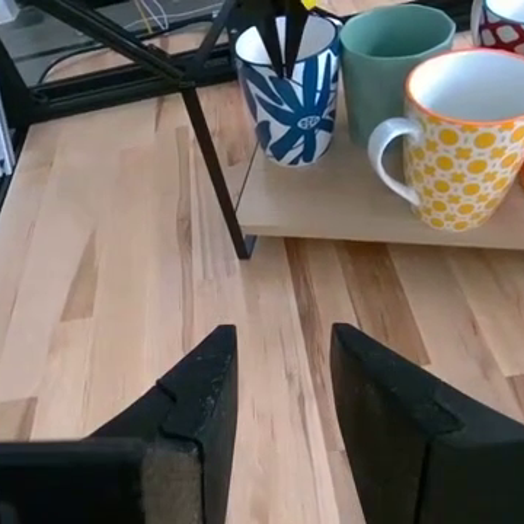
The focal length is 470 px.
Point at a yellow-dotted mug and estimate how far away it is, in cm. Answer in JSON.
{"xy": [478, 89], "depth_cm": 31.7}
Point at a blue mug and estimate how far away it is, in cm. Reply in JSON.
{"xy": [290, 102], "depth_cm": 37.4}
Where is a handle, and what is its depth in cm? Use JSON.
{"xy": [395, 128], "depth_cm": 30.1}
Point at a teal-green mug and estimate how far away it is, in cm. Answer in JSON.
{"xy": [395, 35], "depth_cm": 40.6}
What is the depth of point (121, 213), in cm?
50.9
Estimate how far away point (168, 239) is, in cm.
47.2
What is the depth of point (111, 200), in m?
0.53
